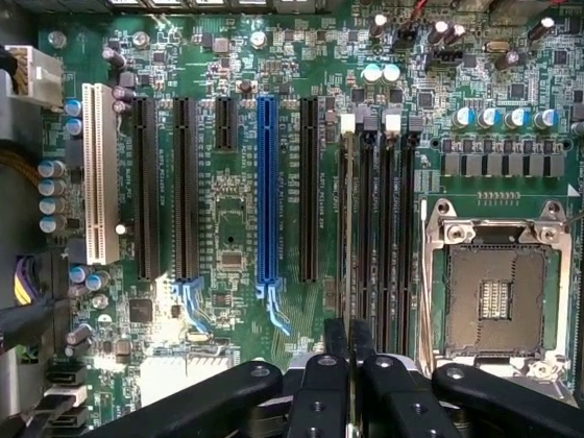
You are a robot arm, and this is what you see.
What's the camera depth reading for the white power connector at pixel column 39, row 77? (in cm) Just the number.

18

